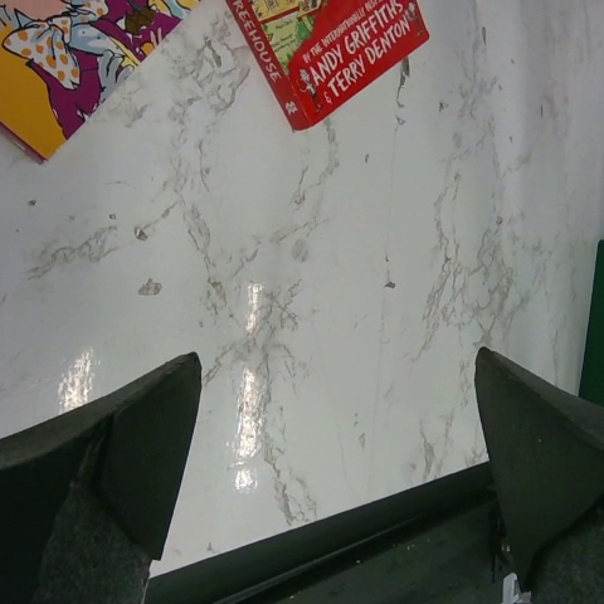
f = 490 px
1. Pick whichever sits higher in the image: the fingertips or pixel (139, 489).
In the image, the fingertips appear higher than pixel (139, 489).
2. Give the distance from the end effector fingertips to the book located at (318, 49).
The fingertips are 7.9 in from the book located at (318, 49).
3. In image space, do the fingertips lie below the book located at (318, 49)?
Yes.
